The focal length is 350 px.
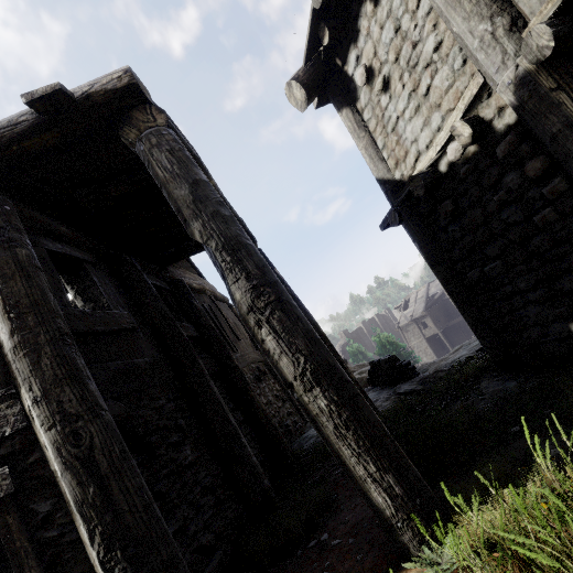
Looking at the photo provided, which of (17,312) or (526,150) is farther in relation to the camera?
(526,150)

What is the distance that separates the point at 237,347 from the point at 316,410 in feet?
25.3

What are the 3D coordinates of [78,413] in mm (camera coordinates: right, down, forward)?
(-1751, 1073, 2990)

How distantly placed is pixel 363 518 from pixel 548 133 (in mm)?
4048

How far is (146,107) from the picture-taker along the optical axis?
3.76 metres

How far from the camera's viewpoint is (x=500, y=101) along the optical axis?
372cm

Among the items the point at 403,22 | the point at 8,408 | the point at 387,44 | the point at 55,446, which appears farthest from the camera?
the point at 387,44

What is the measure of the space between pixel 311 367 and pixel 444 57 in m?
4.00

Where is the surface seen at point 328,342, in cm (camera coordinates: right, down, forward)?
(89, 116, 736)

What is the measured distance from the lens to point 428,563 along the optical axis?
2.22 metres

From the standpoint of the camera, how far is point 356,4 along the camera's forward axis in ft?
16.8

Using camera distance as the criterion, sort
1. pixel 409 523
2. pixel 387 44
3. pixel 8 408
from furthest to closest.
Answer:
pixel 387 44, pixel 8 408, pixel 409 523

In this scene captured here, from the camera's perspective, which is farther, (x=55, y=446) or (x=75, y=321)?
(x=75, y=321)

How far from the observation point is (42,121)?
3664 millimetres

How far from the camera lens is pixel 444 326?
4571 cm

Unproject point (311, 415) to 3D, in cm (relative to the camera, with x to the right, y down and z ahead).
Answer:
(19, 98, 269)

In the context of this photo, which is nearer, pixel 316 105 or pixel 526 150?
pixel 526 150

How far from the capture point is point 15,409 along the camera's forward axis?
3065mm

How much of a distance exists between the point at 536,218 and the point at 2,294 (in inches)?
214

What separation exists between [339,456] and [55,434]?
230 cm

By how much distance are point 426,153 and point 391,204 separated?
1.26 metres

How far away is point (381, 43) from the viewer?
16.4 feet

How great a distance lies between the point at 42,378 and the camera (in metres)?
3.03
